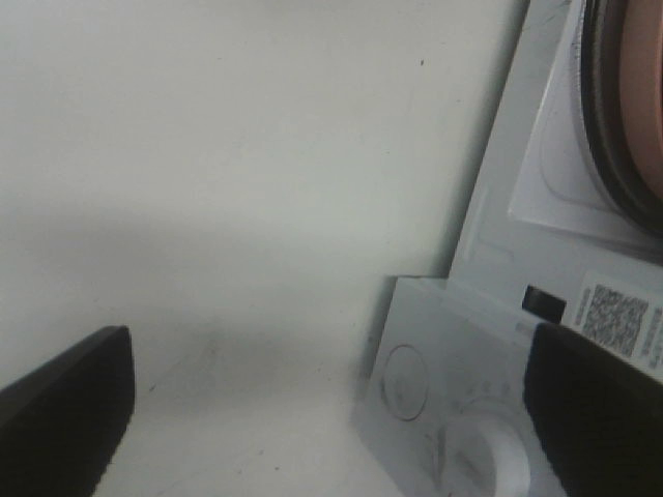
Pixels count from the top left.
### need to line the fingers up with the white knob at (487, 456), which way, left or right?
right

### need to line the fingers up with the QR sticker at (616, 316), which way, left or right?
right

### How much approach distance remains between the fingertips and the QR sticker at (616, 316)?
5.5 cm

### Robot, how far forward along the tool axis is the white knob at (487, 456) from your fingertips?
5.1 cm

